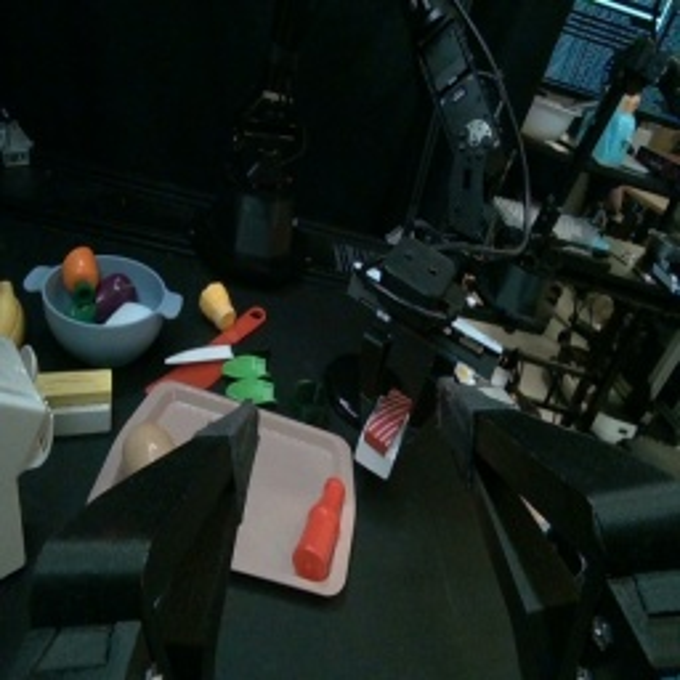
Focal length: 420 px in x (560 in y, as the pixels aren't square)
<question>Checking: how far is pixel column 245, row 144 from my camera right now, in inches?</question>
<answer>23.9in</answer>
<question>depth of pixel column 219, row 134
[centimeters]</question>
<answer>81.8cm</answer>
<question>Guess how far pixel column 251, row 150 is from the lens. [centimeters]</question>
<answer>61.1cm</answer>
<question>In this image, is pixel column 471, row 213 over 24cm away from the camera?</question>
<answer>yes</answer>
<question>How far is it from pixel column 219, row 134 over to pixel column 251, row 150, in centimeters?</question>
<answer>25.3cm</answer>
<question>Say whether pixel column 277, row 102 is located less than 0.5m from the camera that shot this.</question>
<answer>no</answer>
